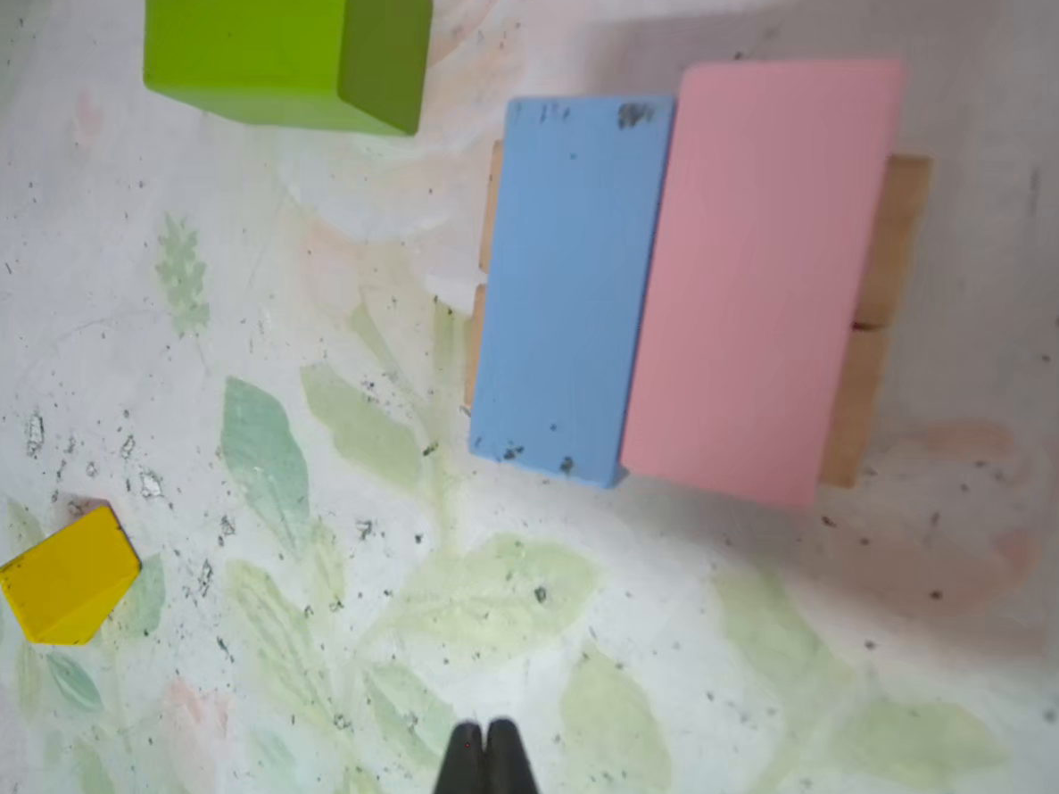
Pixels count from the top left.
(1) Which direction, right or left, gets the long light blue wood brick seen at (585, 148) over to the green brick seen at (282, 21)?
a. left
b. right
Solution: a. left
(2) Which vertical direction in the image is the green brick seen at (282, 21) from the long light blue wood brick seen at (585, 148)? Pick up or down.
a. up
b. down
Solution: a. up
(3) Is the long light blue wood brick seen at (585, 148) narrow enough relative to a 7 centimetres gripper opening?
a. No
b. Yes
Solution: b. Yes
